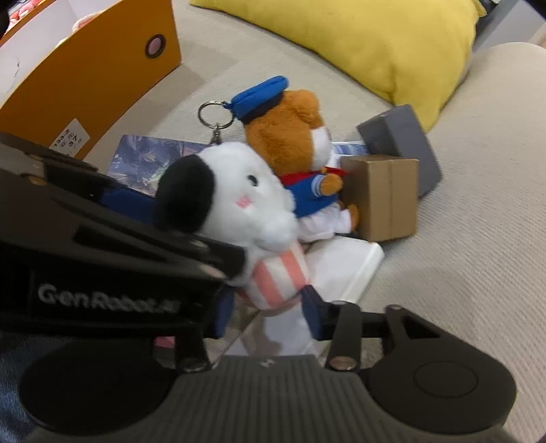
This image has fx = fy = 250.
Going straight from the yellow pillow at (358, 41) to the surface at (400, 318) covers 31.9cm.
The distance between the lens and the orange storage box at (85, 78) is 14.6cm.
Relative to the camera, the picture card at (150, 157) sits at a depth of 18.7cm.
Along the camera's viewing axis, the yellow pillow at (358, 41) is 23.9cm out.
